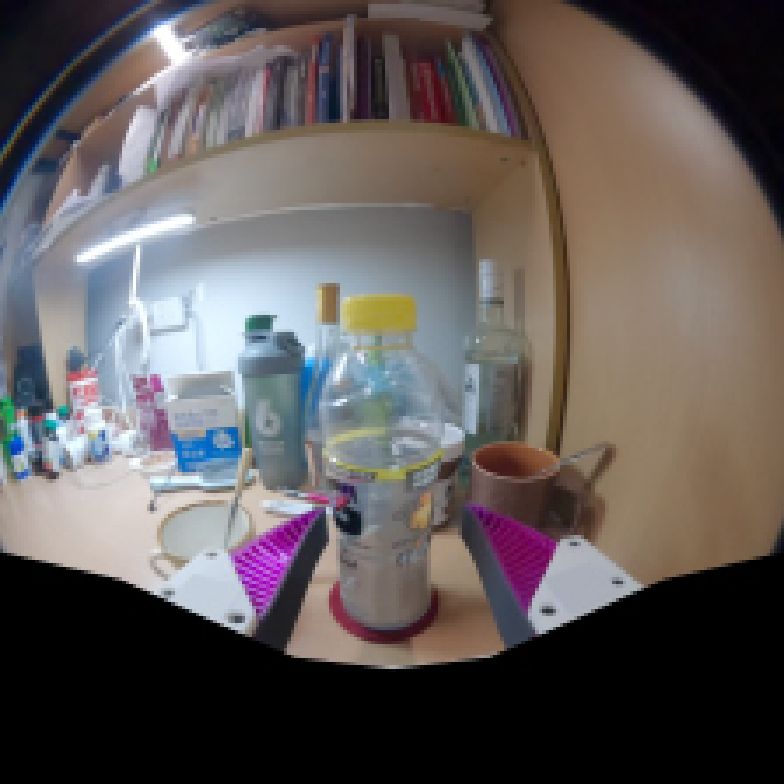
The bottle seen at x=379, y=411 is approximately 6 cm in width.
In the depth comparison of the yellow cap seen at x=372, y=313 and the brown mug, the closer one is the yellow cap.
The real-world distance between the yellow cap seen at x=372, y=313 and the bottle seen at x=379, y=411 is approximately 5 cm.
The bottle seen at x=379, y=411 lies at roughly 15 cm from the camera.
